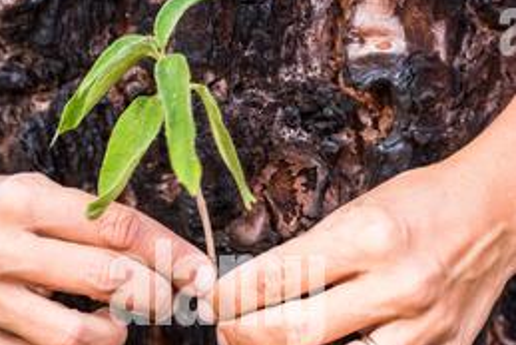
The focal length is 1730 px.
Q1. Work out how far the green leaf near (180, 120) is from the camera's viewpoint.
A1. 65.4 cm.

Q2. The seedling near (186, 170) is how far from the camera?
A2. 64.9 cm.

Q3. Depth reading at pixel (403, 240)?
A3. 69.0 cm.

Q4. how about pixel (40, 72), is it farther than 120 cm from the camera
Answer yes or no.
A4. No.

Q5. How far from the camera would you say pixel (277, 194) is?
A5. 79.4 cm.

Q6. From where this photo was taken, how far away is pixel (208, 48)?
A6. 77.7 cm.

